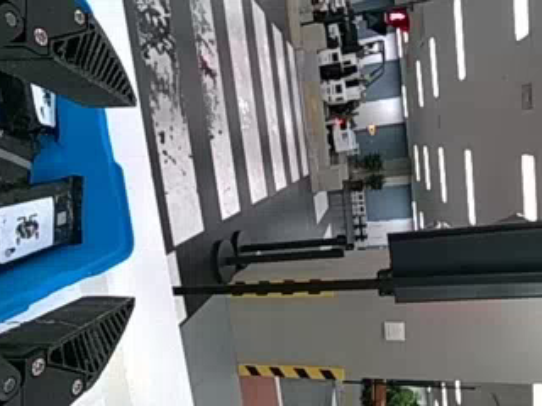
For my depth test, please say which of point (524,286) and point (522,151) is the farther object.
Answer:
Point (522,151).
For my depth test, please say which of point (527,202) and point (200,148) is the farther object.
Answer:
Point (527,202).
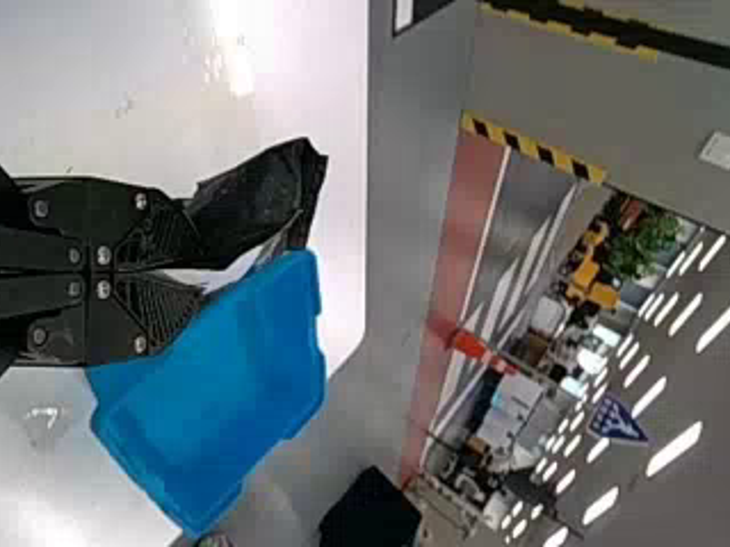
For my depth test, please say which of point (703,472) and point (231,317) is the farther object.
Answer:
Point (703,472).
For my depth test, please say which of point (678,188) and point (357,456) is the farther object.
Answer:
Point (357,456).
